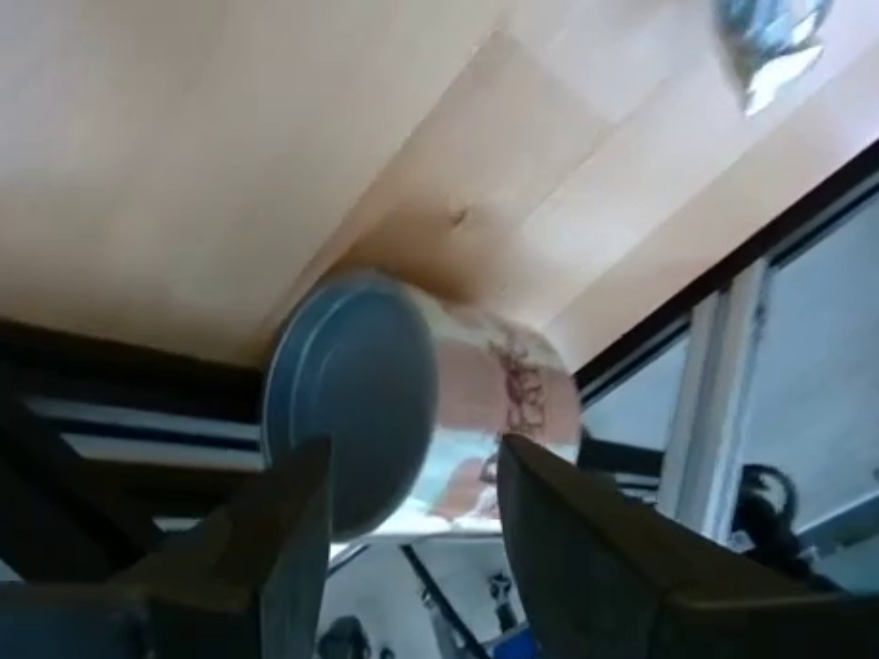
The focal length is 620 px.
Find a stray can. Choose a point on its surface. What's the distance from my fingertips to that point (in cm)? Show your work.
Where the fingertips would meet: pixel (412, 458), depth ≈ 11.0 cm
Stray can: pixel (411, 379), depth ≈ 14.2 cm
Ahead = object depth − fingertip depth = 14.2 − 11.0 = 3.2 cm
Right of the fingertips ≈ 0.3 cm
Down from the fingertips ≈ -1.2 cm
Straight-line distance = √(ahead² + right² + down²) = √(3.2² + 0.3² + (-1.2)²) = 3.4 cm
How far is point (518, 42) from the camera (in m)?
0.123
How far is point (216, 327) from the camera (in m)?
0.162
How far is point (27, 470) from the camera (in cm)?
12.1
